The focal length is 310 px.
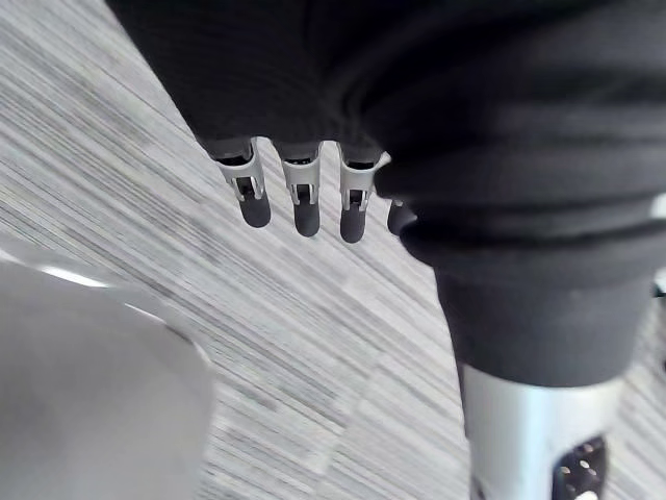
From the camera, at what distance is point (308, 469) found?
54.5 centimetres

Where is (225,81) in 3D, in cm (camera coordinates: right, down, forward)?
(-2.7, -4.2, 7.1)

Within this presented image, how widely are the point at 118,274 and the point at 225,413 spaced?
0.898 feet

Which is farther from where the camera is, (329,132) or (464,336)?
(329,132)

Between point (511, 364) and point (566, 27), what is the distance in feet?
0.17

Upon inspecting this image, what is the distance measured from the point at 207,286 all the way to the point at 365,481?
0.46 m

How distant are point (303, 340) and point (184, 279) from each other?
23.1 cm

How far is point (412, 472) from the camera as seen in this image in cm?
63.2

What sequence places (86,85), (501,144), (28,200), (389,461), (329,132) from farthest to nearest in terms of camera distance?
(389,461) → (86,85) → (28,200) → (329,132) → (501,144)

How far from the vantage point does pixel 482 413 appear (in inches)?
2.56

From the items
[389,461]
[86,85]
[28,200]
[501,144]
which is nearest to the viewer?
[501,144]

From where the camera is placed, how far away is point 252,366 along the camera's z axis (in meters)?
0.53

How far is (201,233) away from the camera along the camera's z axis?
0.53 meters

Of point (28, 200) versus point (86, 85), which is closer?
point (28, 200)

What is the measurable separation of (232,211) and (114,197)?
176 mm

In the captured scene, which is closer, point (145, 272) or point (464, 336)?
point (464, 336)

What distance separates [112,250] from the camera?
0.47 m

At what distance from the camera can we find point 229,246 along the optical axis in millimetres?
549

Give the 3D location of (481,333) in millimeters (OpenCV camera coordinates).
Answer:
(27, 14, 61)

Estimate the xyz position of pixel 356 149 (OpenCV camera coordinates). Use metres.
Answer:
(0.005, -0.042, 0.115)

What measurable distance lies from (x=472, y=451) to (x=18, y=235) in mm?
609

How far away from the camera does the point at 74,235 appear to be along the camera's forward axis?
1.502 ft

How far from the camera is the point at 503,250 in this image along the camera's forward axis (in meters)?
0.05
